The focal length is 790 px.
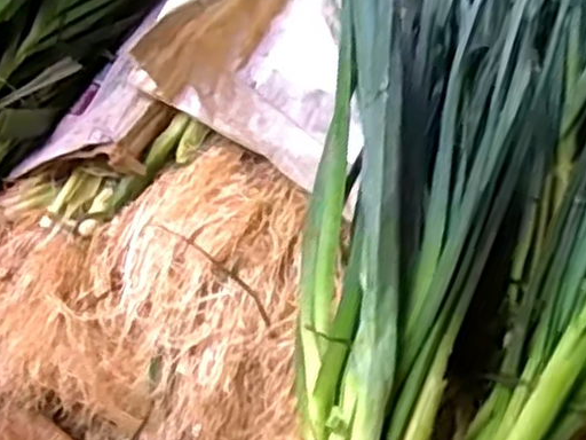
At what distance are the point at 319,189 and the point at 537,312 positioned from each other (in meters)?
0.158

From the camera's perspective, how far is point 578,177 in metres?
0.625

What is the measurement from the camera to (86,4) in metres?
0.752

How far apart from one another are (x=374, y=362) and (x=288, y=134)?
0.238 m

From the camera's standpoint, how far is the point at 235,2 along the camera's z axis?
568 mm

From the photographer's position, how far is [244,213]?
23.02 inches

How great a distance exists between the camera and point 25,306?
63.9 centimetres

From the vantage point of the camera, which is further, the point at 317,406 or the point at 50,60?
the point at 50,60

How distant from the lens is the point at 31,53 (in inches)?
27.84

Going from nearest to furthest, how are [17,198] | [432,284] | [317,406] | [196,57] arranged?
[317,406] < [432,284] < [196,57] < [17,198]

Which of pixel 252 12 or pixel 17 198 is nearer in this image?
pixel 252 12

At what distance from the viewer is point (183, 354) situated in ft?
1.890

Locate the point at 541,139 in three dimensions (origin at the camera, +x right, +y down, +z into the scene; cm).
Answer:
(17.7, -6.0, 61.8)

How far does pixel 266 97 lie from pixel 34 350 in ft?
0.922

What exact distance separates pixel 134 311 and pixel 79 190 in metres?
0.137

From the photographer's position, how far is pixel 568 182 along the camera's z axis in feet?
2.033

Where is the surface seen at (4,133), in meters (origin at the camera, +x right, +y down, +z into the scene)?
(-0.267, -0.079, 0.699)

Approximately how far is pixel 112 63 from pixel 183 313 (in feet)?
1.031

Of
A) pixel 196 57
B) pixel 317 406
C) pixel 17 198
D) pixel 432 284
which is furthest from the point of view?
pixel 17 198

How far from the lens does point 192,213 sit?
0.598m

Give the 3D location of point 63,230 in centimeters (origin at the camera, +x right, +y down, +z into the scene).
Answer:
(-19.3, 1.0, 64.8)

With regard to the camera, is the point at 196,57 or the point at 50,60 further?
the point at 50,60

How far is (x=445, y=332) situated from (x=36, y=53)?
462 mm
